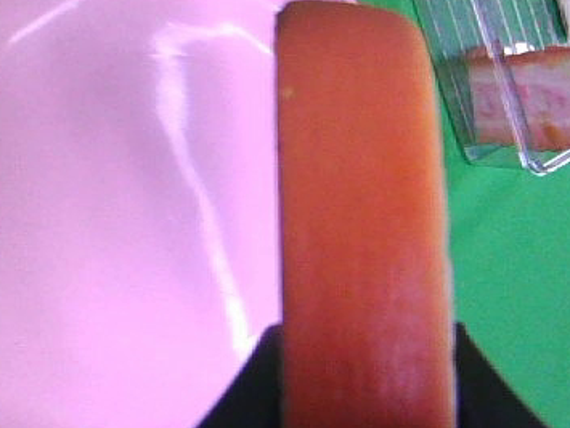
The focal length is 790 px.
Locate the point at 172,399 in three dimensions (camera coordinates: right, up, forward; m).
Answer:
(-0.040, -0.068, 0.299)

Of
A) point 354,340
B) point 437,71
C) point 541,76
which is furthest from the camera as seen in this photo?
point 437,71

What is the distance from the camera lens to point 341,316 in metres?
0.083

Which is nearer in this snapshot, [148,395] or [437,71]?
[148,395]

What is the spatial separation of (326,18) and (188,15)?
0.221 m

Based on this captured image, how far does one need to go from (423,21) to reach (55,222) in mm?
197

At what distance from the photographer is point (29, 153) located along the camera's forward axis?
272mm

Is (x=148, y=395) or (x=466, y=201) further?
(x=466, y=201)

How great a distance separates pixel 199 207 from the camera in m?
0.302

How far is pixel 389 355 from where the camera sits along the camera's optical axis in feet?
0.272

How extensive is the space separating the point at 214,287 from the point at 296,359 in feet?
0.724

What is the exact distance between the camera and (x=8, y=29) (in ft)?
0.878

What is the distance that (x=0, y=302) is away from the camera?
268 mm

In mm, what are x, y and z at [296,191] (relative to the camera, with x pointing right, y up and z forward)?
(1, 2, 85)

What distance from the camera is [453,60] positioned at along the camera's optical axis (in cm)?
37.1

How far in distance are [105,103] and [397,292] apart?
22.3 cm

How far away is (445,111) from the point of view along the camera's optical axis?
382 mm

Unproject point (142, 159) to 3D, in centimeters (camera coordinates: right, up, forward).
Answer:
(-5.2, 2.0, 29.5)

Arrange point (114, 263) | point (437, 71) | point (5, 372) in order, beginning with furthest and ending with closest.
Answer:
point (437, 71) → point (114, 263) → point (5, 372)

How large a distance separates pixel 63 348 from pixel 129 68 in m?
0.101

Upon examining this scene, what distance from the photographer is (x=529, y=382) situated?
40.4cm

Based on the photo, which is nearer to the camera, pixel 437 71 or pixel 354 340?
pixel 354 340

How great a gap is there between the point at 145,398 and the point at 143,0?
0.473 feet
